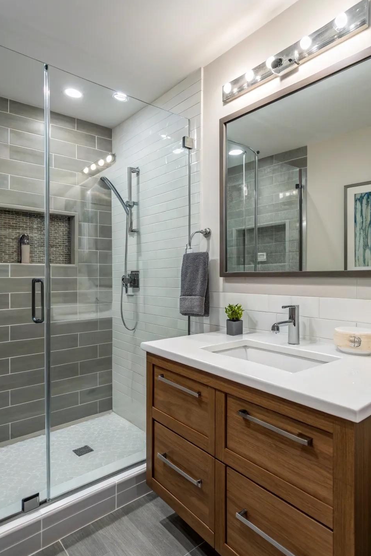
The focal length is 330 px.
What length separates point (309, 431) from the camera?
908mm

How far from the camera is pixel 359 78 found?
142 cm

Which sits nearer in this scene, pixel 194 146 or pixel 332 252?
pixel 332 252

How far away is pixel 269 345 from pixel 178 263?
0.94 meters

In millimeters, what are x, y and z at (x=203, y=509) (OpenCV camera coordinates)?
(73, 918, 1284)

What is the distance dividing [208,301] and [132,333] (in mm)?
609

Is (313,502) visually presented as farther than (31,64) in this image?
No

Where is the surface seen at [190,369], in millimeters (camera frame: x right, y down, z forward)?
(21, 380, 1351)

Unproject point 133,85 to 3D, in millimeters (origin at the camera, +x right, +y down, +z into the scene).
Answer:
(-383, -1415, 2453)

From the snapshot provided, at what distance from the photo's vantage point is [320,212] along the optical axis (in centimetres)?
154

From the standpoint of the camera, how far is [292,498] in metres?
0.95

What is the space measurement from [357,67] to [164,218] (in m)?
1.36

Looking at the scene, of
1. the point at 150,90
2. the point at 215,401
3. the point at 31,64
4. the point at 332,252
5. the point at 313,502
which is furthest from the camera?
the point at 150,90

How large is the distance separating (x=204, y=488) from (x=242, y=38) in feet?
7.63

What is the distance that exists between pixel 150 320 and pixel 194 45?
68.9 inches

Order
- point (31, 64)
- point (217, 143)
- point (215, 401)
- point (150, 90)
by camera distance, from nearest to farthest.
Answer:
point (215, 401) → point (31, 64) → point (217, 143) → point (150, 90)

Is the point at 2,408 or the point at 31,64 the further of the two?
the point at 2,408

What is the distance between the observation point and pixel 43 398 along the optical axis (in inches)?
80.2

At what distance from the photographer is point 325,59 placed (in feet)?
5.05

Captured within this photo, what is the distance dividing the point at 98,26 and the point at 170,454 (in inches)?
89.2

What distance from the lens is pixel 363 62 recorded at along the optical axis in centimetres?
140

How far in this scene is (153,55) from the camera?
82.3 inches

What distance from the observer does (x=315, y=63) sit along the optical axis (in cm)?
158
